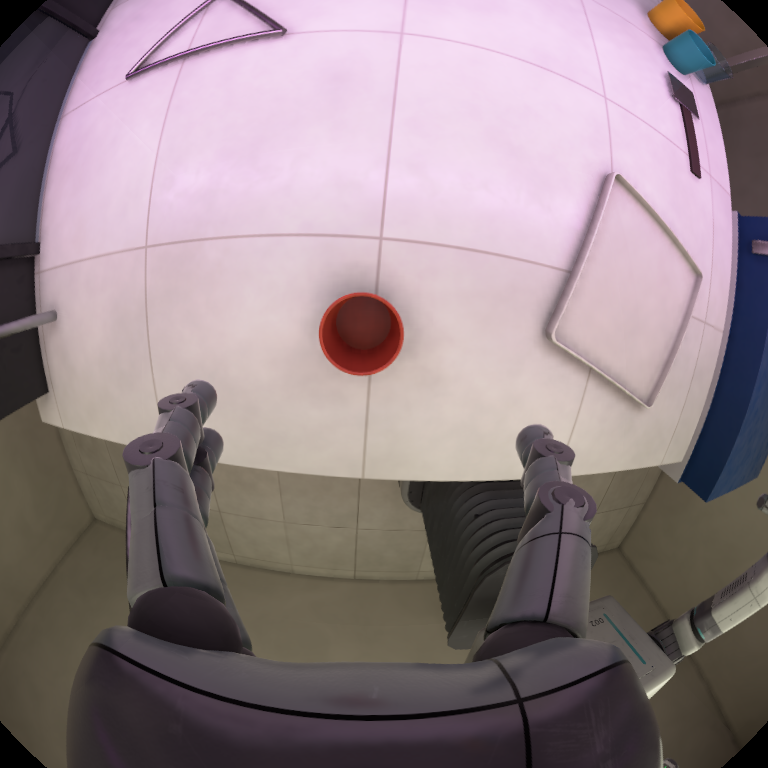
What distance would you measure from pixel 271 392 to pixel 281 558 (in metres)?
1.729

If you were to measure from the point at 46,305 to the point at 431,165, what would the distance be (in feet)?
2.099

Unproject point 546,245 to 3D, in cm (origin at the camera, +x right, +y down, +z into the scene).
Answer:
(19.2, -16.4, 30.4)

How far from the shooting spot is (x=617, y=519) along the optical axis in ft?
5.554

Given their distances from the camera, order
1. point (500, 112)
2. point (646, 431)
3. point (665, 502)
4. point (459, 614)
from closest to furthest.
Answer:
point (500, 112) < point (646, 431) < point (459, 614) < point (665, 502)

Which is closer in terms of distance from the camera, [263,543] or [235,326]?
[235,326]

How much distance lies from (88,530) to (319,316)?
279.8 cm

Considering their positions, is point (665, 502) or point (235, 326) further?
point (665, 502)

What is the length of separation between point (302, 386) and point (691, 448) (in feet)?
3.222

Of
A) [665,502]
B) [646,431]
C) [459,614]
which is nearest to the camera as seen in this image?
[646,431]

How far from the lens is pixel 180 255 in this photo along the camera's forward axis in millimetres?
291

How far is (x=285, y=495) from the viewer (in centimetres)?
144.3

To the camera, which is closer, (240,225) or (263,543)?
(240,225)

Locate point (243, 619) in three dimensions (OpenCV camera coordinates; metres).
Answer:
(-0.804, 1.347, 1.270)

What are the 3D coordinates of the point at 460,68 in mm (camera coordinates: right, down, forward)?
(92, -381, 223)

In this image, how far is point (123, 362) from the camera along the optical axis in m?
0.330

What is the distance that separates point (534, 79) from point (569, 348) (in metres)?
0.371

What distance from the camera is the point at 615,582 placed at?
1.505 meters

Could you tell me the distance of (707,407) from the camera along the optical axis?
49.3 centimetres

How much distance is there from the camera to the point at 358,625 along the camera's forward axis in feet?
4.497

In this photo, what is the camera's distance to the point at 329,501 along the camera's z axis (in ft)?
4.792

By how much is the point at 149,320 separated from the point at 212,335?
104mm

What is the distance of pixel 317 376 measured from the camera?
0.350 meters
